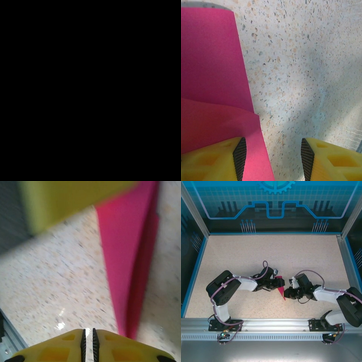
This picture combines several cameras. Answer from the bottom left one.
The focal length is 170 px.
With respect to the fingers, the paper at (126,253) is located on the right.
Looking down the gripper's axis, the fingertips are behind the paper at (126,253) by 3 centimetres.
